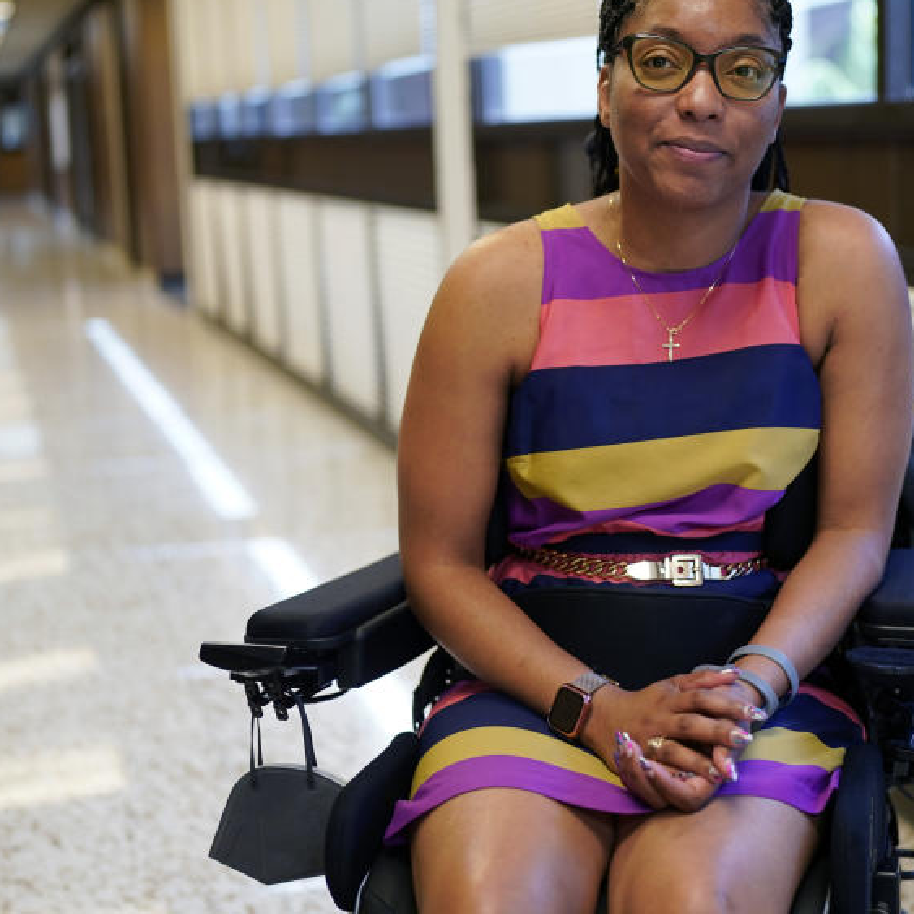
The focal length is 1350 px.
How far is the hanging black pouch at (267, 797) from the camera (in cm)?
143.9
